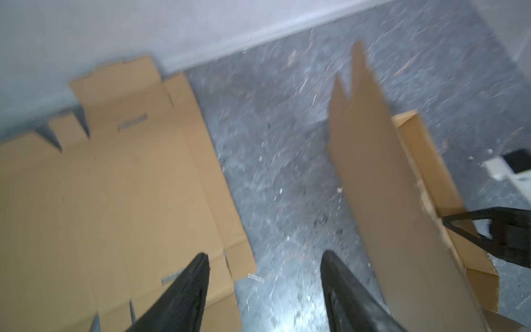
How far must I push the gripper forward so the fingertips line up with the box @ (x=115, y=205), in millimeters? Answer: 199 mm
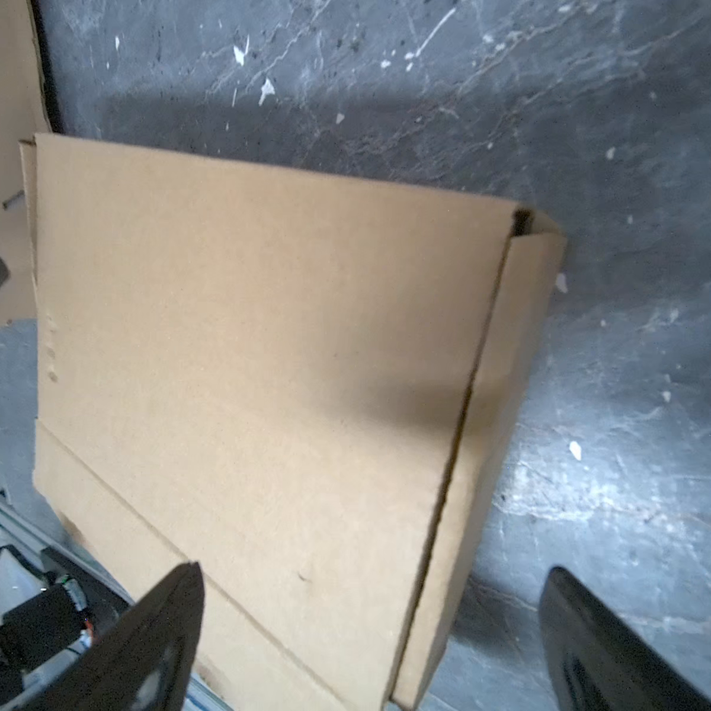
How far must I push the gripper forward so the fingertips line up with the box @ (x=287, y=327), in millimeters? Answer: 66 mm
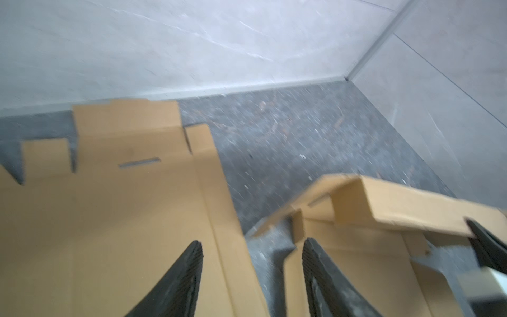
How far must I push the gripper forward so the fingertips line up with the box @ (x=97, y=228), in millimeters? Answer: 105 mm
